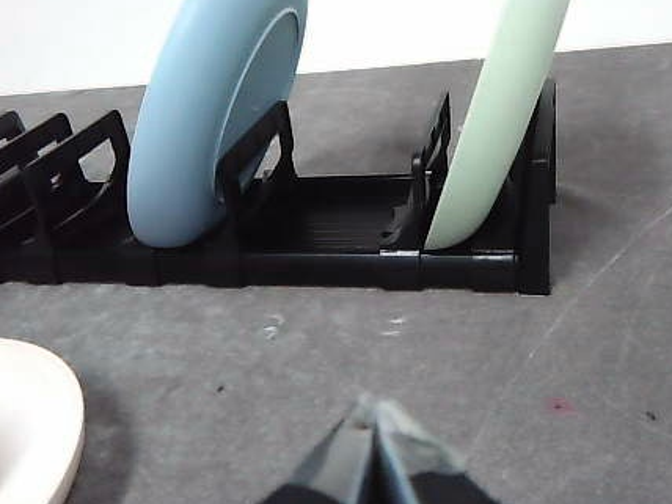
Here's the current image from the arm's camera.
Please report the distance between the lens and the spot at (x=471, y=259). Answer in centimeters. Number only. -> 37.9
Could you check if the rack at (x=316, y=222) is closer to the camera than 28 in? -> Yes
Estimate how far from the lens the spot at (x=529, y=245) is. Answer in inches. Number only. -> 14.5
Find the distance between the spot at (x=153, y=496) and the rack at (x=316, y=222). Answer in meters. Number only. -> 0.226
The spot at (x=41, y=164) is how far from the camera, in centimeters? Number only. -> 45.3
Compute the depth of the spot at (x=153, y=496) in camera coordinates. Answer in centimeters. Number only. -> 29.7
